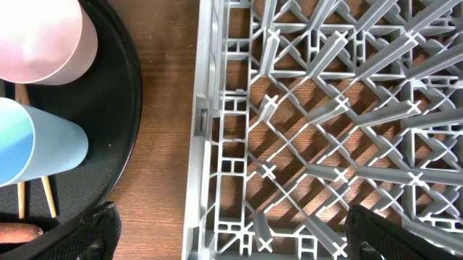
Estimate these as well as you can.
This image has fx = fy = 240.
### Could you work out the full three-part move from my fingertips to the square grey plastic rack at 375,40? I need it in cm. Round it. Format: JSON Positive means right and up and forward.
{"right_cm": 16, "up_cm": 5, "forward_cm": 21}

